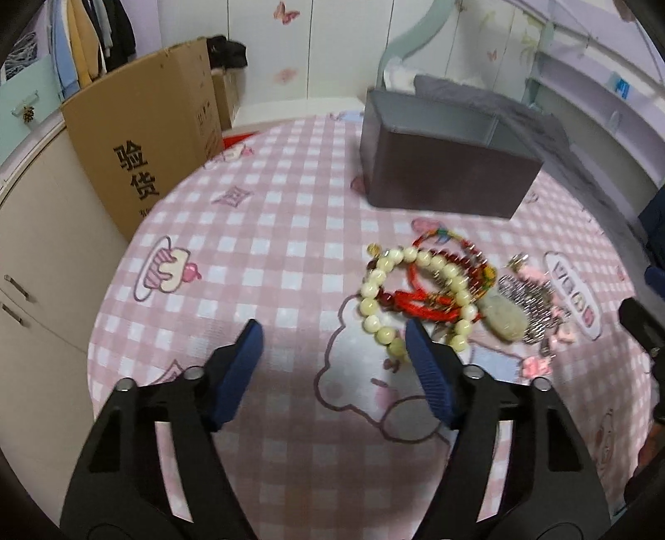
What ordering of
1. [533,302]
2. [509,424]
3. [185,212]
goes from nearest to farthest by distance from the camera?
[509,424] → [533,302] → [185,212]

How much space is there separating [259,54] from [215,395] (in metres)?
1.363

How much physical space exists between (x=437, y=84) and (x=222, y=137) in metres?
0.979

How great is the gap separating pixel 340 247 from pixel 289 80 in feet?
4.208

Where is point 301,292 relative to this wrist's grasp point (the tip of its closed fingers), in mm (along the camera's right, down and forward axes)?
(-18, -14, 15)

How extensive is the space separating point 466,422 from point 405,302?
3.31 inches

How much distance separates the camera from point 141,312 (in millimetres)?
126

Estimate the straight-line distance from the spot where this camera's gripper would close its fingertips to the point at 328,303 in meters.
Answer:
0.014

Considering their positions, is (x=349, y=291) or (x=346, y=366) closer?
(x=346, y=366)

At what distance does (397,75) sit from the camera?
40.68 inches

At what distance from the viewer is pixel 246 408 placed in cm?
10.3

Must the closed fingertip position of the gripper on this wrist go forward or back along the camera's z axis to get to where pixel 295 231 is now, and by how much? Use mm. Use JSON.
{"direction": "forward", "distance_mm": 42}

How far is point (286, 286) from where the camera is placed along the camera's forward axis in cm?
14.7

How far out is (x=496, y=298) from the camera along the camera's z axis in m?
0.139

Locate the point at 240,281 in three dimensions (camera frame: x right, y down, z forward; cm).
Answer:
(-5.6, 1.6, 14.7)

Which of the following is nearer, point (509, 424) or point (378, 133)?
point (509, 424)

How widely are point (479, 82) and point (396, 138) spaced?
5.283ft

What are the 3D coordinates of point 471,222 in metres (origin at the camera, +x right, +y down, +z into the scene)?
(0.113, -0.028, 0.190)

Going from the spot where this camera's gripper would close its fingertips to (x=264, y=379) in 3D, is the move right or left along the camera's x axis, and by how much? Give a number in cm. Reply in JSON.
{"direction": "left", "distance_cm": 3.4}

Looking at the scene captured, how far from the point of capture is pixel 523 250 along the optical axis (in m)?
0.175

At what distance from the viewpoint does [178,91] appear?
455 mm

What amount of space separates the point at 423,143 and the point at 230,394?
0.165 meters

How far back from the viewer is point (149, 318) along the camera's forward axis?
125 millimetres

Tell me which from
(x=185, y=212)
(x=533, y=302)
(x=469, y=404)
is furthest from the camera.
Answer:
(x=185, y=212)

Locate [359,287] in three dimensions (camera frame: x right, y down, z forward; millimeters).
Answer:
(15, 18, 149)

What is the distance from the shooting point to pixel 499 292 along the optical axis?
14.9 cm

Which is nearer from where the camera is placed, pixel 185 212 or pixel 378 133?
pixel 378 133
